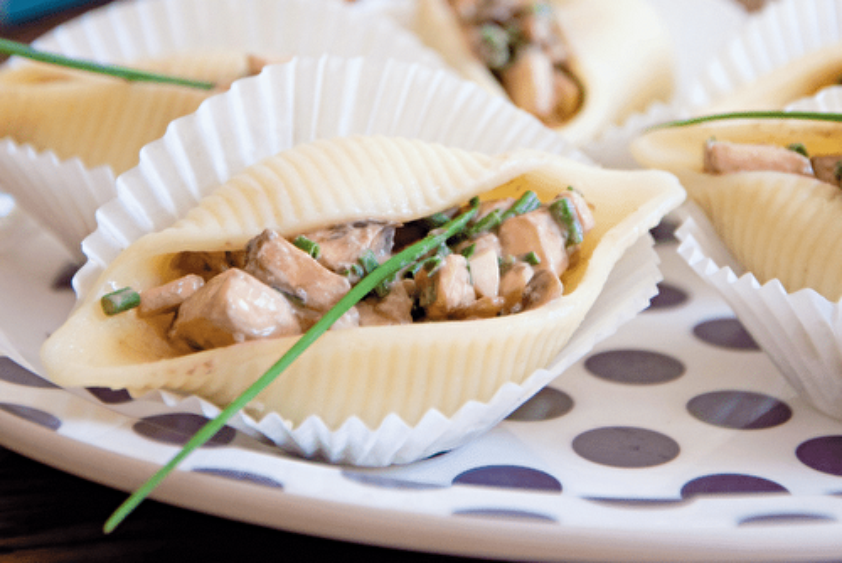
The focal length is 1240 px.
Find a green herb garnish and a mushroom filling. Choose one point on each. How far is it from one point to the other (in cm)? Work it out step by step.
Green herb garnish: pixel (295, 353), depth ≈ 11.2 cm
Mushroom filling: pixel (354, 250), depth ≈ 12.6 cm
Difference in the image plane ≈ 1.1 cm
Depth difference = 12.6 − 11.2 = 1.4 cm
Distance = √(difference in the image plane² + depth difference²) = √(1.1² + 1.4²) = 1.8 cm
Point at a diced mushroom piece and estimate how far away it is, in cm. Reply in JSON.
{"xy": [233, 312], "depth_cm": 11.7}
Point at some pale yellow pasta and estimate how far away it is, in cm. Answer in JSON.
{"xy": [361, 354], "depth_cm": 11.9}
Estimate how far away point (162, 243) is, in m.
0.126
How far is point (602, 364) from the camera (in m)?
0.148
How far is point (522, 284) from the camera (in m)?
0.128
